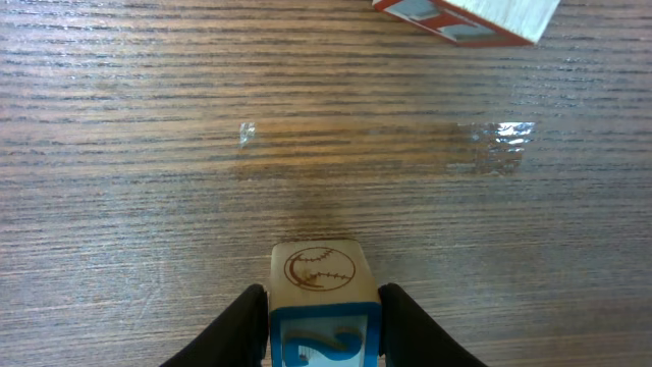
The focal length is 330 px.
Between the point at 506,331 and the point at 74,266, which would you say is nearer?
the point at 74,266

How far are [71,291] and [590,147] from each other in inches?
6.97

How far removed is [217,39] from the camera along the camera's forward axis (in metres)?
0.085

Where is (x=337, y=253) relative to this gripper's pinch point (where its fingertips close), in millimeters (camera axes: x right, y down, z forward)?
(4, -12, 8)

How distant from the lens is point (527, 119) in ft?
0.336

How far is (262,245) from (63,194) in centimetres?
5.9

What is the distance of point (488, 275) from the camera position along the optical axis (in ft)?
0.406

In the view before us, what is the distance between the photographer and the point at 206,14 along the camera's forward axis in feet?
0.271

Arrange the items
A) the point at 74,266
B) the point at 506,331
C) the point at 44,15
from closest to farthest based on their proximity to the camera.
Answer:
the point at 44,15
the point at 74,266
the point at 506,331

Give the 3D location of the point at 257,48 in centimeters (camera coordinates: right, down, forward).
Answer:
(-1.8, -3.6, 8.7)

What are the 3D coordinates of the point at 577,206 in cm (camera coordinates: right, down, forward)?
(8.9, 0.8, 11.7)

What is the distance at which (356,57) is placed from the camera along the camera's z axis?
0.090 metres

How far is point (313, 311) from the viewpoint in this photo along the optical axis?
8.0cm

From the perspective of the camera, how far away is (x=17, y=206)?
0.312 feet

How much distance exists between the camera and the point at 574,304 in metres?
0.134

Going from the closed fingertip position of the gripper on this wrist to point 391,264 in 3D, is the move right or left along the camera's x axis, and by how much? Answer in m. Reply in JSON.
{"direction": "right", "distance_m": 0.024}

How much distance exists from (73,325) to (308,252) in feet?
0.282

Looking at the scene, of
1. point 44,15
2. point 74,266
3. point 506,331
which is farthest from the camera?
point 506,331

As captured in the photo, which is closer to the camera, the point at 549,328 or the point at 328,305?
the point at 328,305

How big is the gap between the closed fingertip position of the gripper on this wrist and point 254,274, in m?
0.029

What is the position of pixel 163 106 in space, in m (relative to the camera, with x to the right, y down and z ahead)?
(-0.044, -0.021, 0.089)

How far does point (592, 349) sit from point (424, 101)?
0.466 feet

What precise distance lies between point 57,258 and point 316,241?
0.081 meters

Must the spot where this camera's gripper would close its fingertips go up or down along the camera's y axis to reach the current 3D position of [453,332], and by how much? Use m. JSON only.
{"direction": "down", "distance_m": 0.026}

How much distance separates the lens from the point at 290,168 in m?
0.100

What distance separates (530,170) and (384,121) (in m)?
0.054

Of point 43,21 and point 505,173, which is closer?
point 43,21
